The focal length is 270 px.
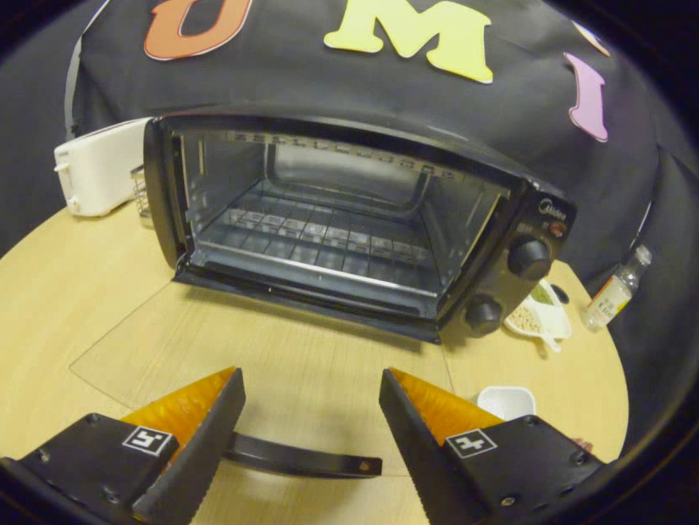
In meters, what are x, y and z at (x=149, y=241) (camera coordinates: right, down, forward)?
(-0.270, -0.036, 0.299)

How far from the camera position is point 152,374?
0.169m

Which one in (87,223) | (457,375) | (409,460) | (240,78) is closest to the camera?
(409,460)

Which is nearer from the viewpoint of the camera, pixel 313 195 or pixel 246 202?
pixel 246 202

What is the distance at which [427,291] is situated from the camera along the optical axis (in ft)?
0.832

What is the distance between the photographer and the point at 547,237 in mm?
168

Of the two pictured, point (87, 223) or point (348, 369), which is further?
point (87, 223)

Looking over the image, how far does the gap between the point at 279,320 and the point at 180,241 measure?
5.16 inches

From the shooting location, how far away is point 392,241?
12.26 inches

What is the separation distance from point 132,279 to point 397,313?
0.976 ft

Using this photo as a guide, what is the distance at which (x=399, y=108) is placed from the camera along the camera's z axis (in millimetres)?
453

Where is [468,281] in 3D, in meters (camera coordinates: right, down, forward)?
(0.100, 0.017, 0.212)

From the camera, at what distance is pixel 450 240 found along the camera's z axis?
0.259 metres

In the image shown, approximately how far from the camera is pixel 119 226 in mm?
307

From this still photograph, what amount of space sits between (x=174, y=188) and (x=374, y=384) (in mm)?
260

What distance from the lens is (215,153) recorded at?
0.225m

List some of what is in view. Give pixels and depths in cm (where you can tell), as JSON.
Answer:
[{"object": "toaster oven", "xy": [352, 222], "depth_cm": 34.9}, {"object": "desk", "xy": [47, 315]}]

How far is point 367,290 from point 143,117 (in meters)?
0.667
